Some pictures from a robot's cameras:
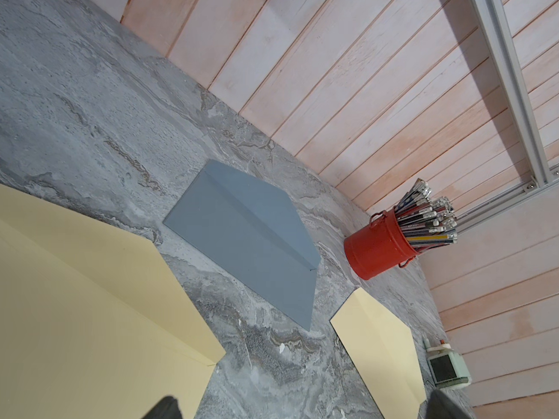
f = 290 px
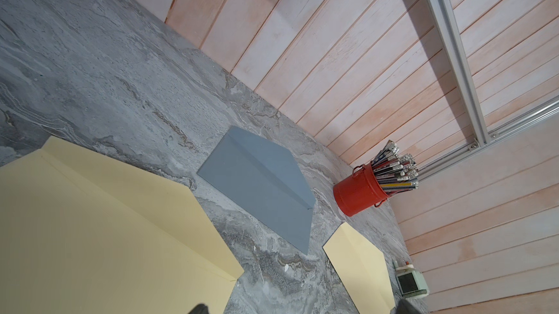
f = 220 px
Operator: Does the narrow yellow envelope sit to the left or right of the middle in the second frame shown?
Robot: left
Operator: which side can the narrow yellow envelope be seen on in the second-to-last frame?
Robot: left
